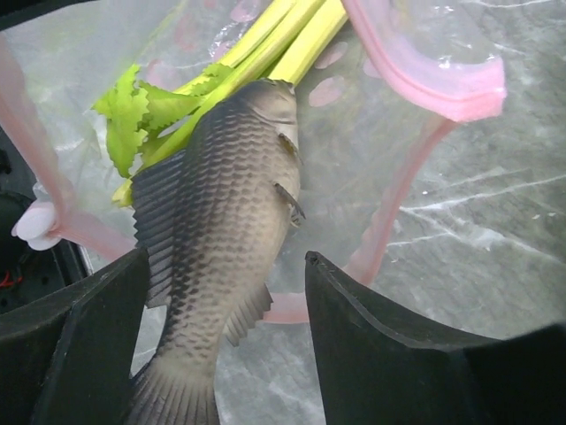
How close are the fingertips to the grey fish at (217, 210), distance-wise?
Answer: ~21 mm
